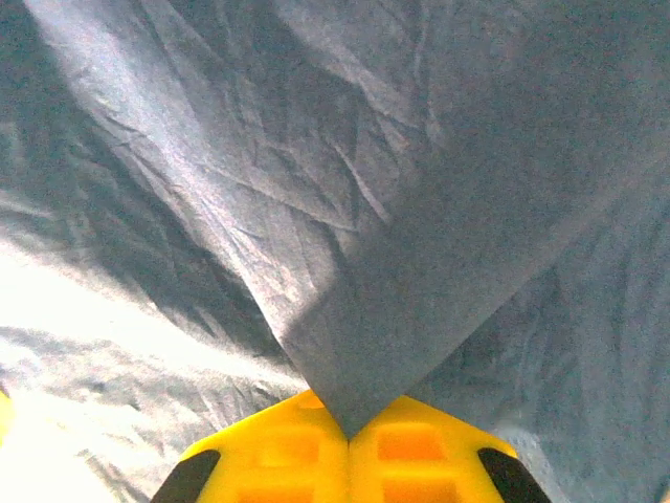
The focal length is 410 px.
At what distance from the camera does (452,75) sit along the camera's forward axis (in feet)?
0.287

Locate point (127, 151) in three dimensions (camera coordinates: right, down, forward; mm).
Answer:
(-49, -23, 93)

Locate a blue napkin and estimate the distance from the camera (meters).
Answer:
(419, 210), 0.096 meters

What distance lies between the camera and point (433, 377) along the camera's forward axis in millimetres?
114

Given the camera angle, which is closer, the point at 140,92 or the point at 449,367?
the point at 140,92

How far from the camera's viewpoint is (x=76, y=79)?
0.296ft

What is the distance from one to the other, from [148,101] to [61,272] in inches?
1.94

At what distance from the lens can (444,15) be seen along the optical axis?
85 millimetres

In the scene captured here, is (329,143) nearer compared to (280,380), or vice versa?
(329,143)

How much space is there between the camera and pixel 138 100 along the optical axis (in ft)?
0.298

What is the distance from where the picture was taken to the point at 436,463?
0.193ft

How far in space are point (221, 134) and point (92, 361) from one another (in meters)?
0.071

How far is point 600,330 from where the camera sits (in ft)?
0.335

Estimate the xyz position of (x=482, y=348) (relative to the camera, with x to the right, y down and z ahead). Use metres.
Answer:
(0.038, 0.026, 0.109)

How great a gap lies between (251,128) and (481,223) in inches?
2.25

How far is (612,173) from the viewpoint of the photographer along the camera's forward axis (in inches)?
3.78
